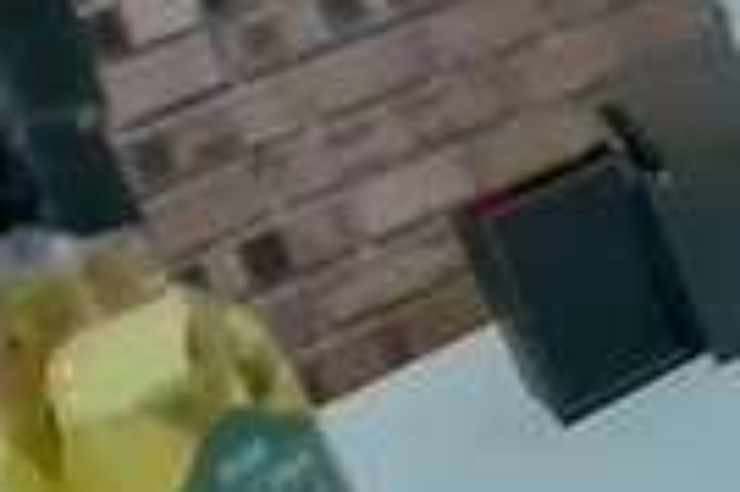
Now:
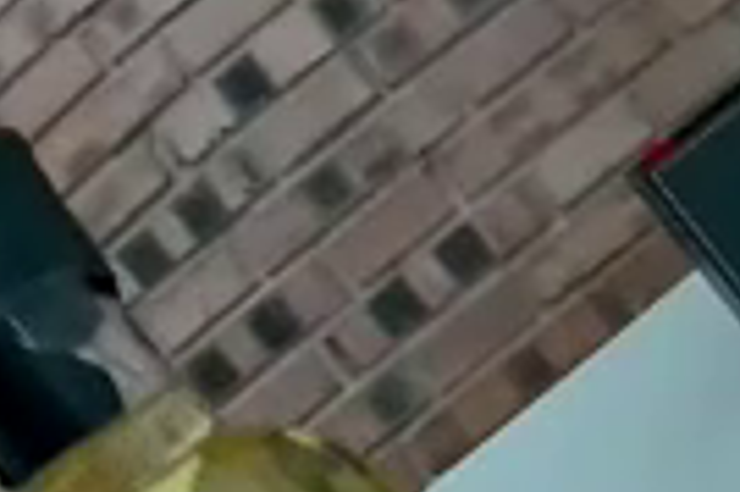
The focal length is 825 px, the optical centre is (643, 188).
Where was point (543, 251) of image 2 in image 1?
[343, 276]
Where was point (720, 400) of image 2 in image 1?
[490, 443]
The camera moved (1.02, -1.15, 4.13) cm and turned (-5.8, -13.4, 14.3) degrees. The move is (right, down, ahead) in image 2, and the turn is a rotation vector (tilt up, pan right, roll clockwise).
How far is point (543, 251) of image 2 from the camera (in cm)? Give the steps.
Match in image 1: (343, 276)
Lens distortion: too large to triangulate
Estimated depth ≈ 71.4 cm
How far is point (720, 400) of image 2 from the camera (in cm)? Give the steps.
Match in image 1: (490, 443)
Lens distortion: too large to triangulate
Estimated depth ≈ 40.0 cm
